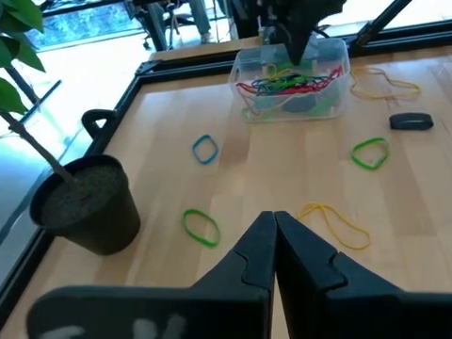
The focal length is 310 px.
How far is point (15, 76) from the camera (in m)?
2.620
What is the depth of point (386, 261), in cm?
34.0
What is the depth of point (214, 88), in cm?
67.7
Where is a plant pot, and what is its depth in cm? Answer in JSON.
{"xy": [84, 211], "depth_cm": 36.8}
